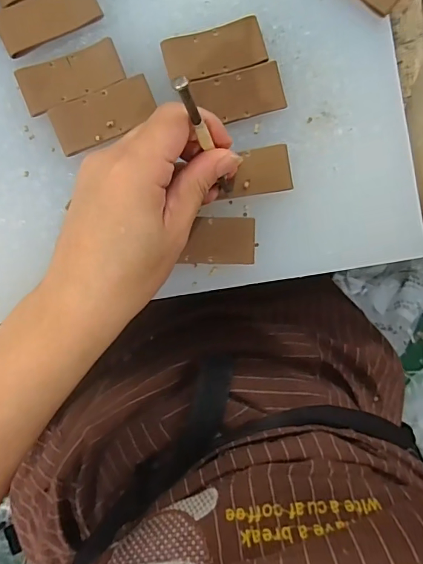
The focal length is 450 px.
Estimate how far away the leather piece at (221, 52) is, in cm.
27.3
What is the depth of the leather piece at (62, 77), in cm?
26.9
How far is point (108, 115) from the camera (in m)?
0.27
